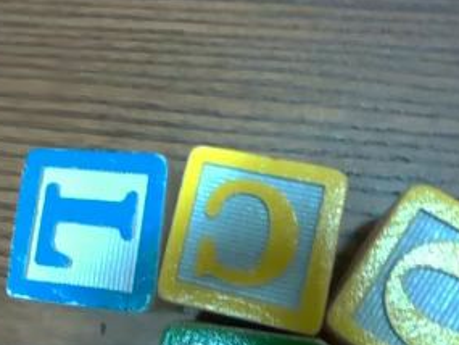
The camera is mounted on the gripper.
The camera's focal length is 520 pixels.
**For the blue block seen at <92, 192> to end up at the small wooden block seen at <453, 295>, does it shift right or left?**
right

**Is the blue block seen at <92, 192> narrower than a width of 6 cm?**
yep

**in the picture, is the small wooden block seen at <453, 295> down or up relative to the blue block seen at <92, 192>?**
down

